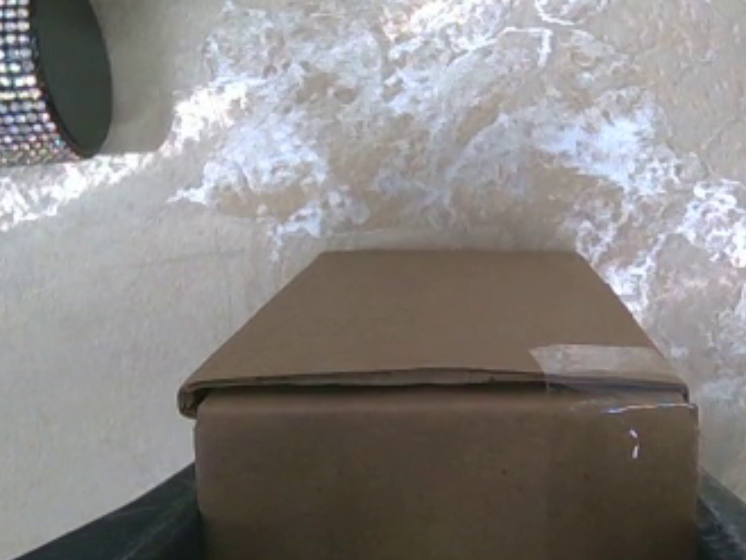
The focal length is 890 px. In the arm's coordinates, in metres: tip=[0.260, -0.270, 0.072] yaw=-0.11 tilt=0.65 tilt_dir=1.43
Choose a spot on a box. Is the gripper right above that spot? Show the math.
Box: at (436, 338)
Going straight down, the gripper lands at: (457, 456)
Error right in the image ≈ -0.003 m
Error up in the image ≈ 0.025 m
Image right, in the arm's axes = (cos(yaw), sin(yaw)) = (cos(-0.11), sin(-0.11)) = (0.994, -0.110)
Image up, in the arm's axes = (-sin(yaw), cos(yaw)) = (0.110, 0.994)
Move = error right · image right + error up · image up = -0.003 · (0.994, -0.110) + 0.025 · (0.110, 0.994) = (0.000, 0.025) m
Goal = tip + move = (0.260, -0.270) + (0.000, 0.025) = (0.260, -0.245) m
Distance to move = √(0.000² + 0.025²) = 0.025 m
Lined up (within 0.02 m)? 0.025 ≥ 0.02, so no
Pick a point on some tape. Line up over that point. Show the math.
Tape: at (595, 366)
Going straight down, the gripper lands at: (457, 456)
Error right in the image ≈ 0.018 m
Error up in the image ≈ 0.024 m
Image right, in the arm's axes = (cos(yaw), sin(yaw)) = (cos(-0.11), sin(-0.11)) = (0.994, -0.110)
Image up, in the arm's axes = (-sin(yaw), cos(yaw)) = (0.110, 0.994)
Move = error right · image right + error up · image up = 0.018 · (0.994, -0.110) + 0.024 · (0.110, 0.994) = (0.021, 0.022) m
Goal = tip + move = (0.260, -0.270) + (0.021, 0.022) = (0.281, -0.248) m
Distance to move = √(0.021² + 0.022²) = 0.030 m
Lined up to begin with (within 0.02 m)? 0.030 ≥ 0.02, so no
